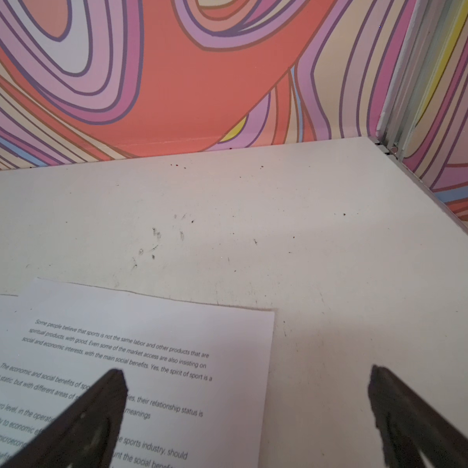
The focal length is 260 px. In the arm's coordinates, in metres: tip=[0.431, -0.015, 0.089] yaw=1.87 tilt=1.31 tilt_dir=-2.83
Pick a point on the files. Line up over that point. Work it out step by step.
Files: at (147, 344)
Spot straight below the gripper: (246, 439)
Offset right in the image ≈ -0.069 m
Offset up in the image ≈ 0.054 m
Image right, in the arm's axes = (cos(yaw), sin(yaw)) = (cos(1.87), sin(1.87)) = (-0.295, 0.956)
Image up, in the arm's axes = (-sin(yaw), cos(yaw)) = (-0.956, -0.295)
Move = offset right × image right + offset up × image up = -0.069 × (-0.295, 0.956) + 0.054 × (-0.956, -0.295) = (-0.031, -0.082) m
Goal = tip + move = (0.431, -0.015) + (-0.031, -0.082) = (0.400, -0.097) m
Distance to move = √((-0.031)² + (-0.082)²) = 0.088 m
Already lined up (within 0.02 m)? 0.088 ≥ 0.02, so no
